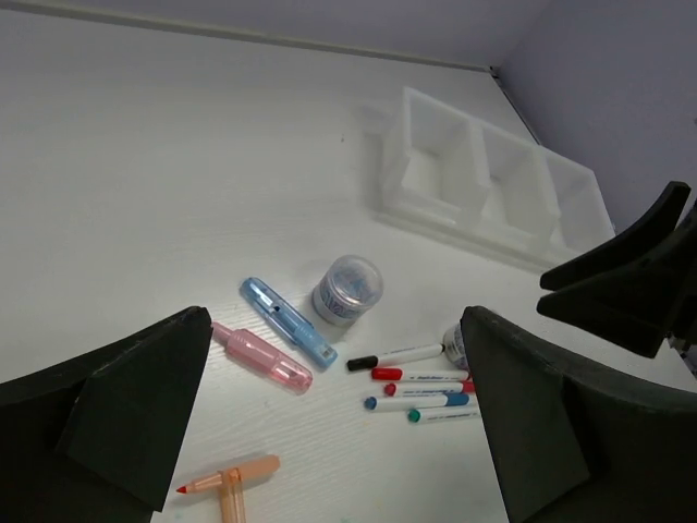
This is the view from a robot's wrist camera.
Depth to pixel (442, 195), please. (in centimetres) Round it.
Its depth is about 63 centimetres.

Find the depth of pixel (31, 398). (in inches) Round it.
Looks like 3 inches.

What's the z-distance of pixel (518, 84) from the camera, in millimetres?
About 916 millimetres.

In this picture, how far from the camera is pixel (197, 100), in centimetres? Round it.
Roughly 53 centimetres.

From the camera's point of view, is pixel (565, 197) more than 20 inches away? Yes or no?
Yes.

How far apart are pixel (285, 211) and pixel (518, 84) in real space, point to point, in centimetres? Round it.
The distance is about 69 centimetres.

